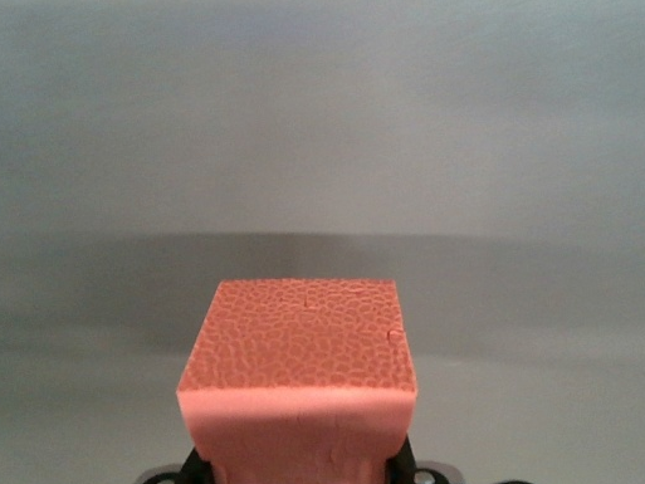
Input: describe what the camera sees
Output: A coral-orange blocky piece with a crackled top and black parts at its base sits in front of a plain, blurry grey background.
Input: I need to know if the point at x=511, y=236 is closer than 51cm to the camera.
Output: yes
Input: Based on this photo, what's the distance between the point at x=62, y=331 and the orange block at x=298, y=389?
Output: approx. 18.7cm
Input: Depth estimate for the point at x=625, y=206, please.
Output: approx. 21.5cm
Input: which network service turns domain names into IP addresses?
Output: DNS
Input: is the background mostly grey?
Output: Yes, mostly grey.
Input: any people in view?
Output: No, nobody in view.
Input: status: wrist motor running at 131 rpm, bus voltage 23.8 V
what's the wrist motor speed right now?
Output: The wrist motor is running at 131 rpm.
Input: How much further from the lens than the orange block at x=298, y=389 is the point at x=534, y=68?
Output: approx. 7.4cm
